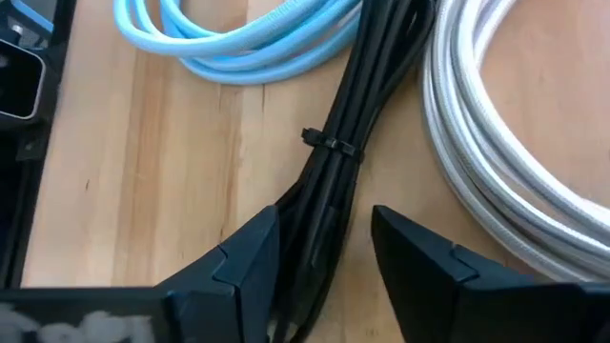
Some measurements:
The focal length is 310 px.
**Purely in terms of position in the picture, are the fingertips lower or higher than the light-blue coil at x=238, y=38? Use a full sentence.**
The fingertips are lower in the picture.

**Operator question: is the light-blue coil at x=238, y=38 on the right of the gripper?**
No

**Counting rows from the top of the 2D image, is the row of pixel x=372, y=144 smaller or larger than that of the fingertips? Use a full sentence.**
The row number is smaller for pixel x=372, y=144.

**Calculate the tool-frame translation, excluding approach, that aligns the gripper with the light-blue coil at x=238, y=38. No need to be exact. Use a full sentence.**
To line the gripper up with the light-blue coil at x=238, y=38 in its own frame, it should move 4 cm left and 6 cm up.

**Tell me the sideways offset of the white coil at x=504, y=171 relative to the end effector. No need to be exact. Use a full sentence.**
The side offset from the fingertips to the white coil at x=504, y=171 works out to 5 cm right.

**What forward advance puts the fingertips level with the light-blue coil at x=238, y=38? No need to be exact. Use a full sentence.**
In the pointing direction, the distance still to close between the jaws and the light-blue coil at x=238, y=38 is 3 cm.

